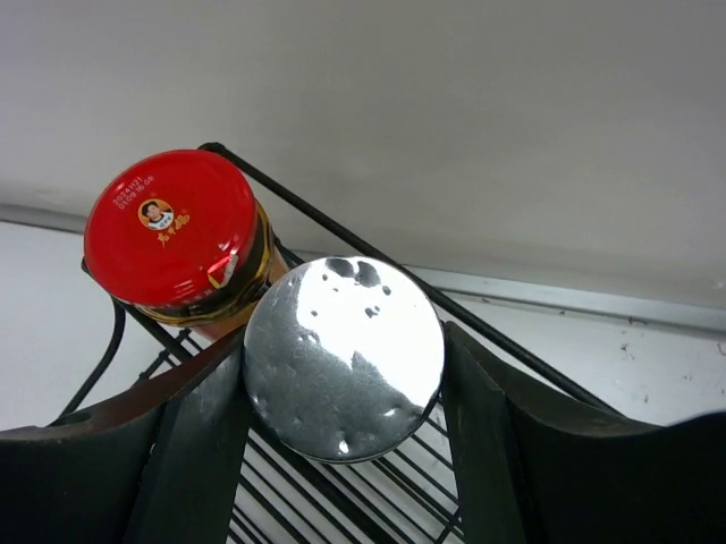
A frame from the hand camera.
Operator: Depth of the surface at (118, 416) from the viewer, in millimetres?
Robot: around 75 mm
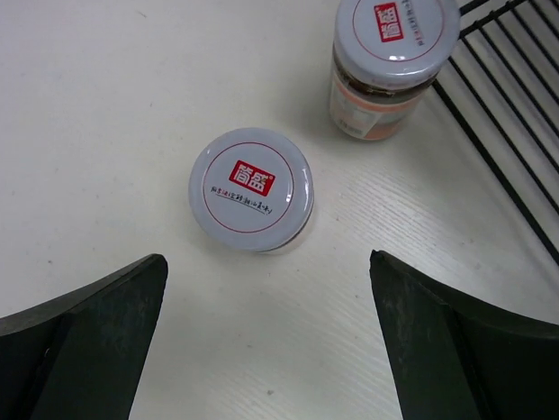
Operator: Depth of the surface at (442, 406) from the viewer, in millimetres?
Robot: around 83 mm
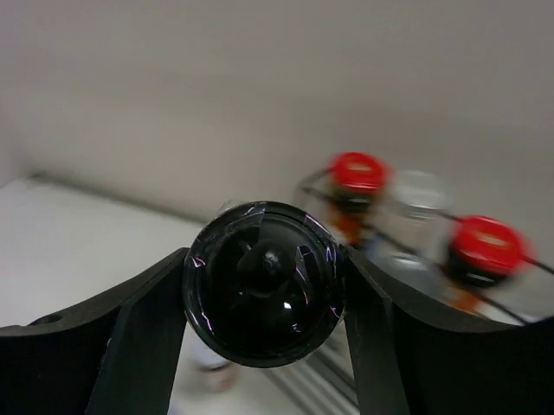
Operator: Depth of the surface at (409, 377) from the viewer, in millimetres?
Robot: around 67 mm
